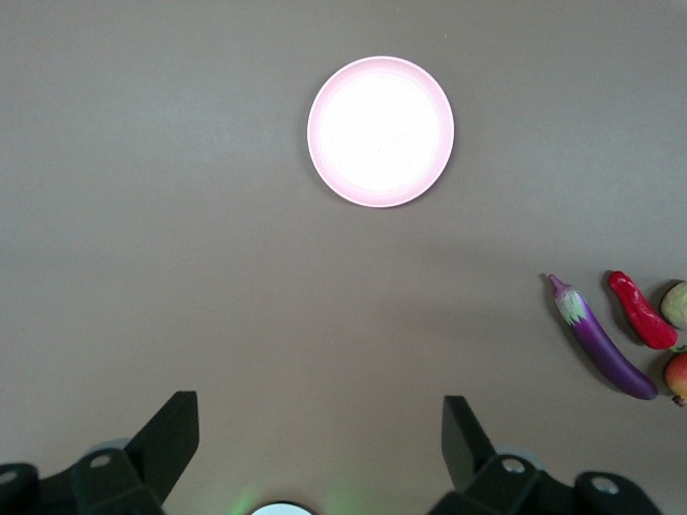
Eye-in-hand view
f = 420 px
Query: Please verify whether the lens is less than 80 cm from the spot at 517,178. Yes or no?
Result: yes
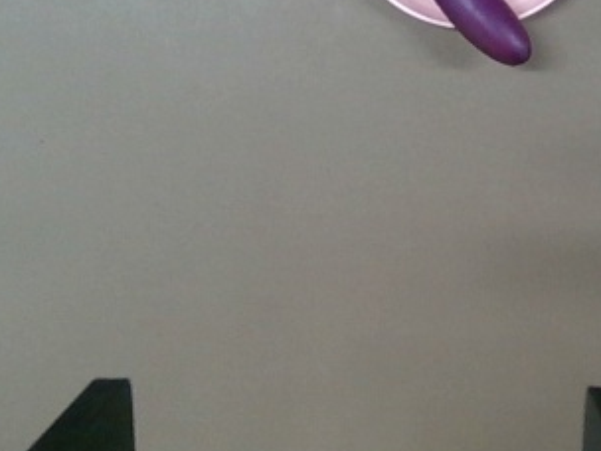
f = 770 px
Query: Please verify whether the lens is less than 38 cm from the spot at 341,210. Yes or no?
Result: no
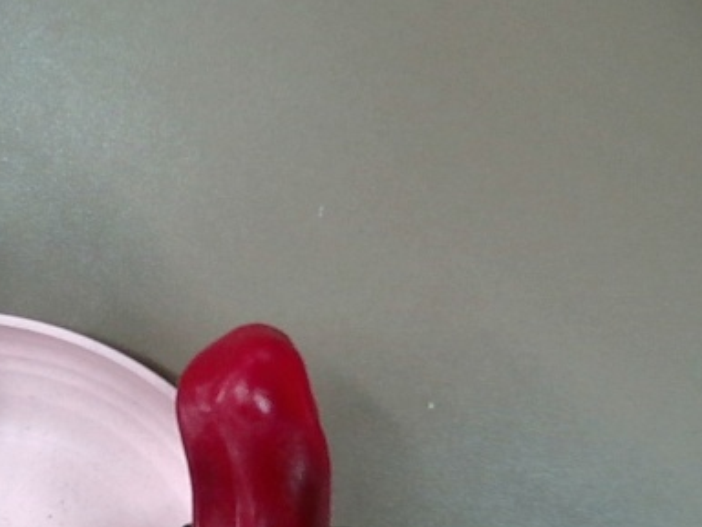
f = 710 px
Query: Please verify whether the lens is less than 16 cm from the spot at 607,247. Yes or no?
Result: no
